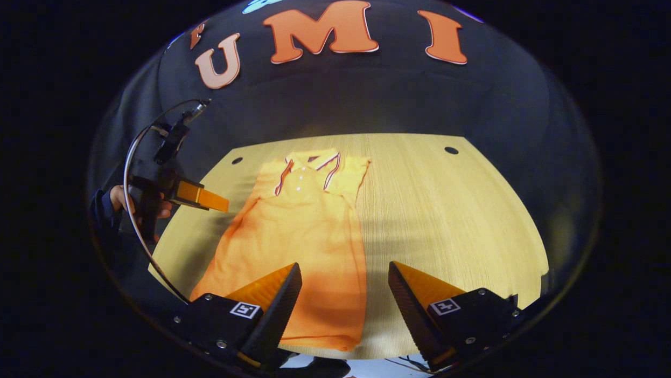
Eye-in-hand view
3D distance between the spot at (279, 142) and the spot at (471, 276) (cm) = 80.9
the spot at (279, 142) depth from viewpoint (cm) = 70.3
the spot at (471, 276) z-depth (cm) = 18.4
